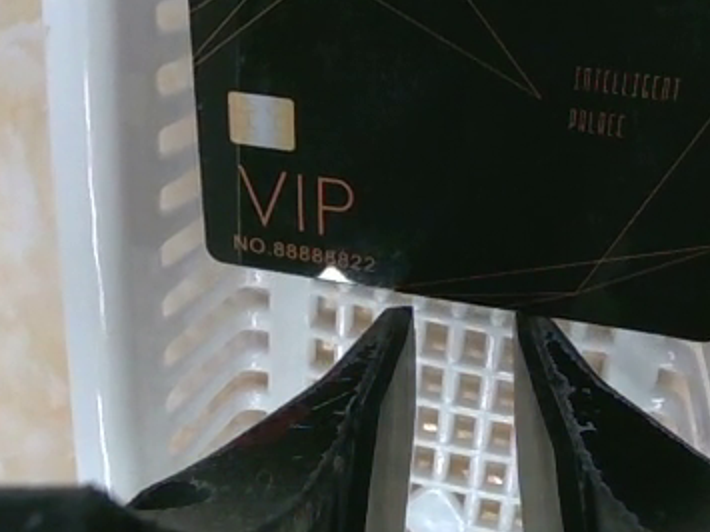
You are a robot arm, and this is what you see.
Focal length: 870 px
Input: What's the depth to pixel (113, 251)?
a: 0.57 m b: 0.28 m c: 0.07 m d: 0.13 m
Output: d
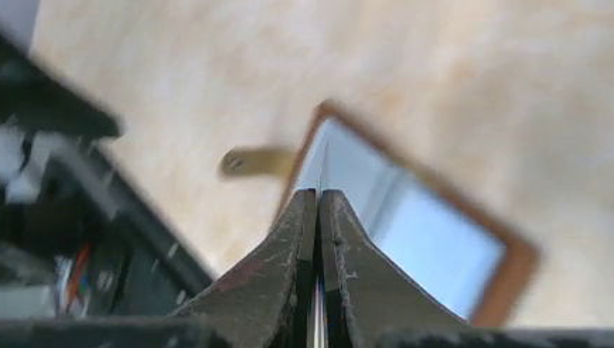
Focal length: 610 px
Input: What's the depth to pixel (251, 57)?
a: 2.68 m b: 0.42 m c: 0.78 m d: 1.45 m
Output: b
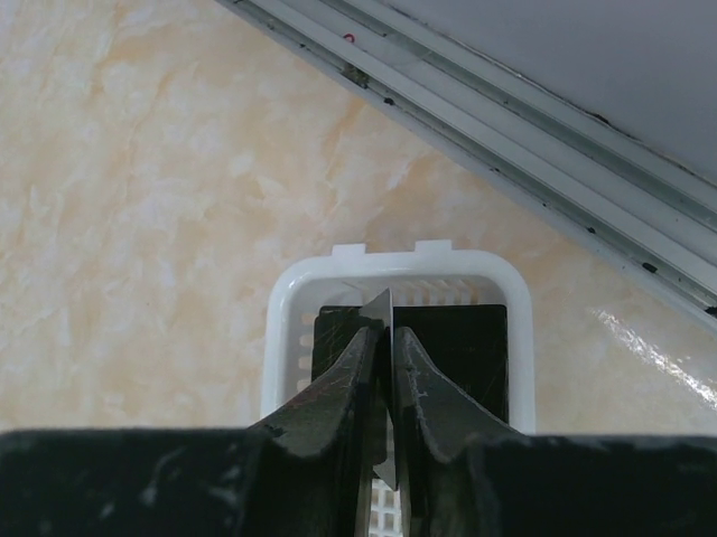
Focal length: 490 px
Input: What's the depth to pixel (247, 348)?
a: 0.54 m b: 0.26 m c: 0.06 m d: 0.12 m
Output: b
